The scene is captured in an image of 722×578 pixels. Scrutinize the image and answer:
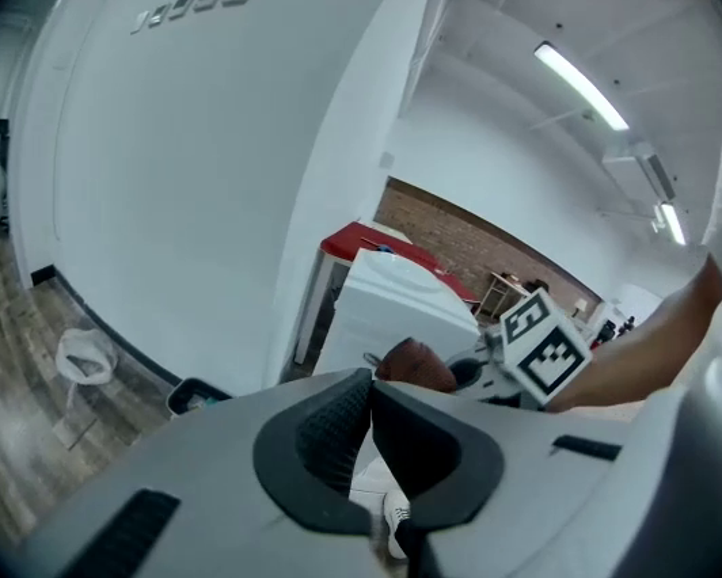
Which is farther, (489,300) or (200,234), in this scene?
(489,300)

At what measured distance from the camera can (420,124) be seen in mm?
2194

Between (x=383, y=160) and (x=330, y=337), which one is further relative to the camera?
(x=383, y=160)

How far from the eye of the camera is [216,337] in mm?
560

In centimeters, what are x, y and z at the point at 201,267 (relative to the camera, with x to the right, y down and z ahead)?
(-42.9, -5.4, 47.5)

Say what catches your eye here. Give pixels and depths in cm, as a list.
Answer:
- dispenser (396,300): 32.9 cm
- cloth (414,364): 22.3 cm

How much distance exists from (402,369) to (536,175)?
12.289 feet

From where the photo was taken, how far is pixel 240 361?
588 mm

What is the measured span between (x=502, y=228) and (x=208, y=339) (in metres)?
3.503

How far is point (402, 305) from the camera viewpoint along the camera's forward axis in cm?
33.0

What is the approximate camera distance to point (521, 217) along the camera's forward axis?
2518mm

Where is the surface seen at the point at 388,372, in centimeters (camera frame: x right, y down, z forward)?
(3.2, 9.9, 23.2)

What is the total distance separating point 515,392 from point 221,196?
23.99 inches

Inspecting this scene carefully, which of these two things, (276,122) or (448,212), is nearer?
(276,122)

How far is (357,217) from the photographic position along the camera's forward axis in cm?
206.4

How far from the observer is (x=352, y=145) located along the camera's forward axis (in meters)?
0.649

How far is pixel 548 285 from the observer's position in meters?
2.937

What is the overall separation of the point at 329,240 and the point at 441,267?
0.732m
